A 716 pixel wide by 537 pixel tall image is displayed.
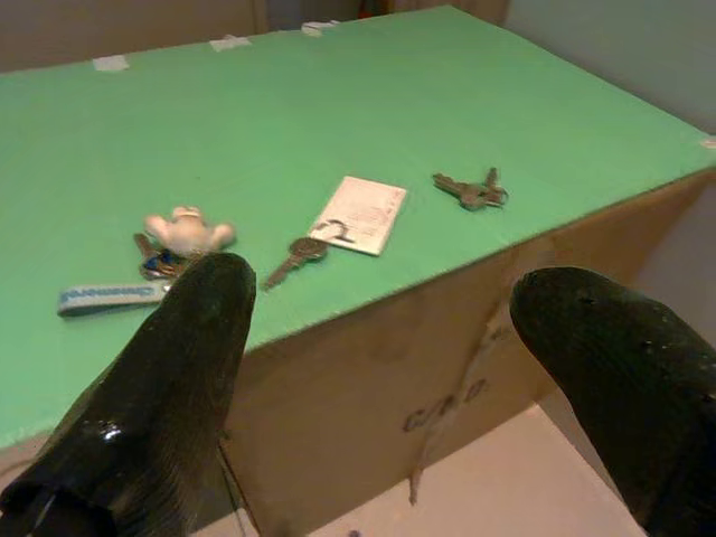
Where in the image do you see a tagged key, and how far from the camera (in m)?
(346, 218), 0.337 m

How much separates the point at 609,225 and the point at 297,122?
286mm

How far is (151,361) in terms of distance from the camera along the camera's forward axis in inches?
2.54

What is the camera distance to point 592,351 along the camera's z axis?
0.254 feet

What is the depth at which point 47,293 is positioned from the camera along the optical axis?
287 mm

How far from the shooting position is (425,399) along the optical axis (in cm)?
48.4

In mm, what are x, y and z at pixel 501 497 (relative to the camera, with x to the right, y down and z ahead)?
(220, 358, 721)

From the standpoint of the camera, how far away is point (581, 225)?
1.179ft

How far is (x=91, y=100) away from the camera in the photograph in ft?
1.544

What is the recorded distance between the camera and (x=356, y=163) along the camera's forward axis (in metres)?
0.391

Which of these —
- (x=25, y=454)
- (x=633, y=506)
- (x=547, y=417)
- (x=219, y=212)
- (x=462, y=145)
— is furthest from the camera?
(x=547, y=417)

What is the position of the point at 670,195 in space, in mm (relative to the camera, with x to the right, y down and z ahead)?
(270, -59, 407)

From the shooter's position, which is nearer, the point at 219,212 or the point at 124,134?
the point at 219,212

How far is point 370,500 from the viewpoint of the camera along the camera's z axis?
0.706 metres

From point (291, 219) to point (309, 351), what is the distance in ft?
0.318

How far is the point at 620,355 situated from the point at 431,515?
0.728 metres

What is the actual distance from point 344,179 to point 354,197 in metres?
0.025
